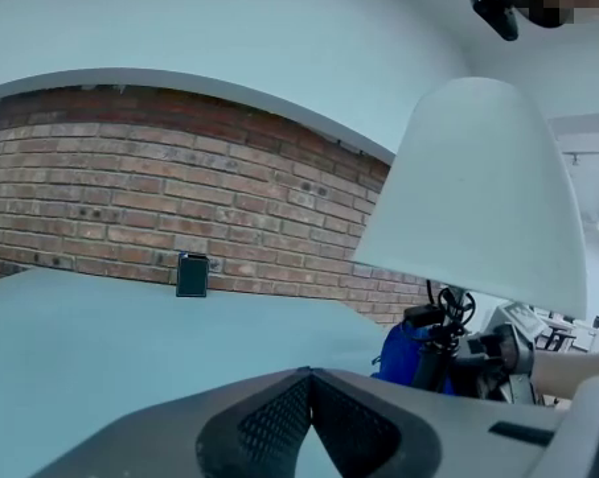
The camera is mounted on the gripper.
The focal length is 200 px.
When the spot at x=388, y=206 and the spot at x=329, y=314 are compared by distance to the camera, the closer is the spot at x=388, y=206.
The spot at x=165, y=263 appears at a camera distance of 62.6 centimetres.
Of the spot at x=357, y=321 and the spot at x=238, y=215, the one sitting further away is the spot at x=238, y=215.
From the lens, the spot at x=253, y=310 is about 56.3 centimetres away.
